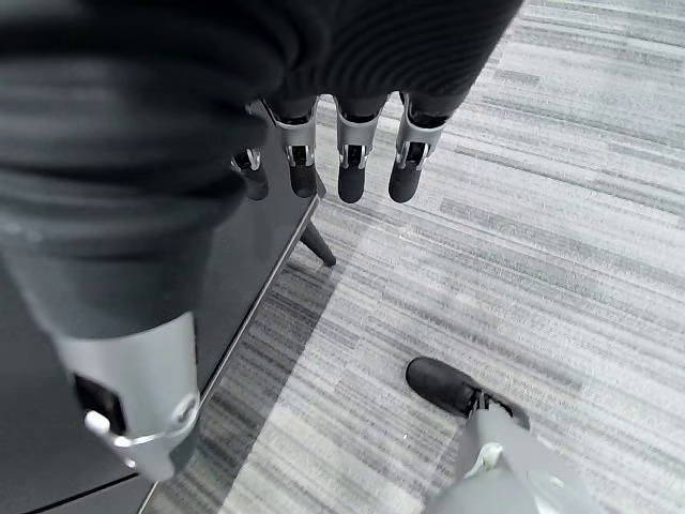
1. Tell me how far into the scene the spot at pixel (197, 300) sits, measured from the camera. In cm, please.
Estimated at 8.5 centimeters.
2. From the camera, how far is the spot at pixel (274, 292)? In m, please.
The spot at pixel (274, 292) sits about 0.683 meters away.
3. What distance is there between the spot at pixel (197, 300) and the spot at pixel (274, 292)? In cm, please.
Somewhere around 60.4 centimeters.
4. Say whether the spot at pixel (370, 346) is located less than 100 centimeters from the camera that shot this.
yes
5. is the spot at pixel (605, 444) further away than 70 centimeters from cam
no
